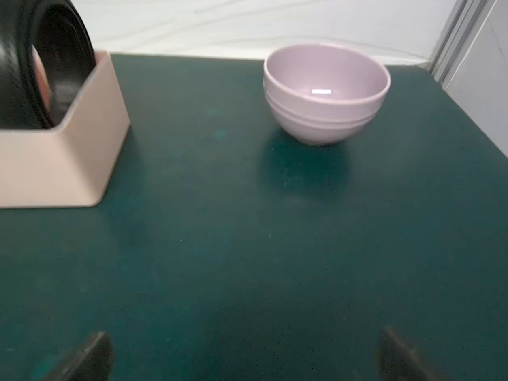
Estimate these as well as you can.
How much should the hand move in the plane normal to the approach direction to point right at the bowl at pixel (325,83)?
10.3 cm right; 5.5 cm up
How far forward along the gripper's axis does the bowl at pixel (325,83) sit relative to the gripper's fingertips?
approximately 27.5 cm
